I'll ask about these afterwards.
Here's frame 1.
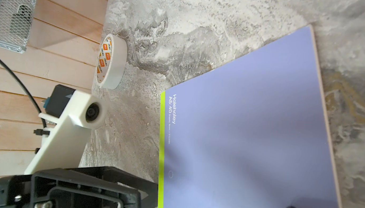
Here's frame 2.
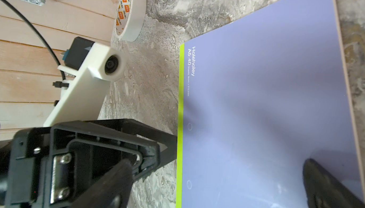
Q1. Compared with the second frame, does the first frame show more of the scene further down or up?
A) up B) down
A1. A

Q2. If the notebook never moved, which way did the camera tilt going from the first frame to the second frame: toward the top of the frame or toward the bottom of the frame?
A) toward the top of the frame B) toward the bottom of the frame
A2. B

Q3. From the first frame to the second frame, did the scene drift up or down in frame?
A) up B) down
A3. A

